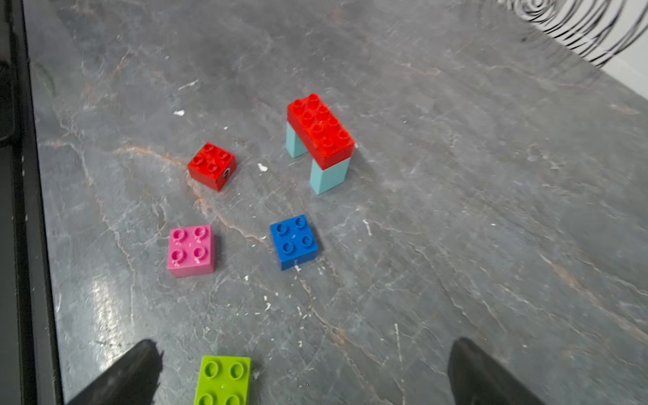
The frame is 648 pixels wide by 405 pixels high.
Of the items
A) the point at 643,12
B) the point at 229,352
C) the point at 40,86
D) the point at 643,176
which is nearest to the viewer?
the point at 229,352

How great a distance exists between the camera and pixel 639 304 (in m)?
0.282

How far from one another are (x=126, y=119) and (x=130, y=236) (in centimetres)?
13.4

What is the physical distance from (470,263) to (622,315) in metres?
0.125

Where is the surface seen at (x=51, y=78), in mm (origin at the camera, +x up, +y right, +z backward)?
(136, -319, -324)

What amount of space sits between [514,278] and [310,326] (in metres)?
0.183

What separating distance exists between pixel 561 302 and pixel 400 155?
0.595ft

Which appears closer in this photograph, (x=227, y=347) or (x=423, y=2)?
(x=227, y=347)

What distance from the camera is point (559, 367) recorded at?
249 mm

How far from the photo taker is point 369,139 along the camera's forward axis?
33.7cm

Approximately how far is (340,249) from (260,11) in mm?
369

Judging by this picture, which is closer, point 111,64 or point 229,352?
point 229,352

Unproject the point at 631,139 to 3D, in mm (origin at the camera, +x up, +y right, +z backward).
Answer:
(74, 374, -385)

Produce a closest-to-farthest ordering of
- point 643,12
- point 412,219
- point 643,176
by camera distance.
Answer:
point 412,219 < point 643,176 < point 643,12

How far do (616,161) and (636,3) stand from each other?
25.3 cm

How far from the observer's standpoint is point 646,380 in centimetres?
25.3

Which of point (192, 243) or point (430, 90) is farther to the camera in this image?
point (430, 90)

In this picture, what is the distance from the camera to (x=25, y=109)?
298 mm

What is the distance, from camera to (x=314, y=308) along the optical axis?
24.5cm

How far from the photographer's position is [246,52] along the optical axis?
385mm

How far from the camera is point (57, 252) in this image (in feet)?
0.780

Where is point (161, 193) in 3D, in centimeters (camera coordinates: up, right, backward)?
(0.9, -15.2, -27.4)

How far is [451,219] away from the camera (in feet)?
0.984
